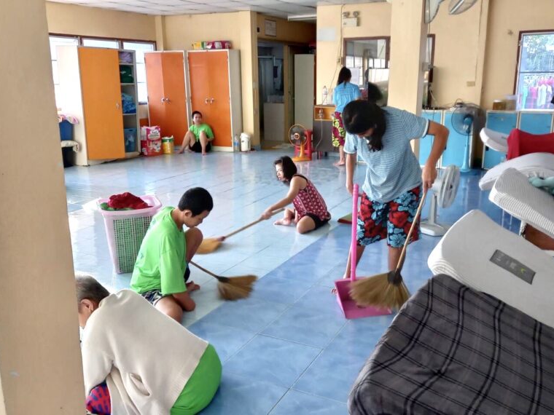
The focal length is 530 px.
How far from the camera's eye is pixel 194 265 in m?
3.58

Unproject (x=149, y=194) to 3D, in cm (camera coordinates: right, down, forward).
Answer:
(-154, -16, 645)

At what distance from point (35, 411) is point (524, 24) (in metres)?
8.21

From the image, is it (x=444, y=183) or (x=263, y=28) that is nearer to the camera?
(x=444, y=183)

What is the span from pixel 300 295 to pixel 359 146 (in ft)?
3.38

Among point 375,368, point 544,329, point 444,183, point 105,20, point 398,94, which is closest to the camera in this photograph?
point 375,368

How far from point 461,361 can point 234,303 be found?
6.84 feet

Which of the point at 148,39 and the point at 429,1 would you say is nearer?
the point at 429,1

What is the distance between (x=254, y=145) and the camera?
1035 centimetres

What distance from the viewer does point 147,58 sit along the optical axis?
10182 mm

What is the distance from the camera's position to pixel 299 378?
2473mm

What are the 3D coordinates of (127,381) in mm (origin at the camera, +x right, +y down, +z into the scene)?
(-559, 653, 2002)

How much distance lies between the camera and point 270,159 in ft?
29.9

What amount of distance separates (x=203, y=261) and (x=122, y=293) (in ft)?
6.39

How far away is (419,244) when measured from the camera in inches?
173

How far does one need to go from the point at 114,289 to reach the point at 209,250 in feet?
2.82

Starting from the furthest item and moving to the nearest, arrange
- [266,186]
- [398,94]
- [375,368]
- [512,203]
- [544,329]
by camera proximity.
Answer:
[266,186], [398,94], [512,203], [544,329], [375,368]

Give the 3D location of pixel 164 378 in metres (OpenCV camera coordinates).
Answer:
(-0.44, 0.67, 2.09)

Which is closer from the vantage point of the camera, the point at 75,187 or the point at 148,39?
the point at 75,187

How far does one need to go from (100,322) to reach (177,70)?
8.74 metres

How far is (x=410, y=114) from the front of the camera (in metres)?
2.92

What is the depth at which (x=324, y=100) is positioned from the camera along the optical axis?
9.29 meters

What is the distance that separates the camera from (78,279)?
2086 mm
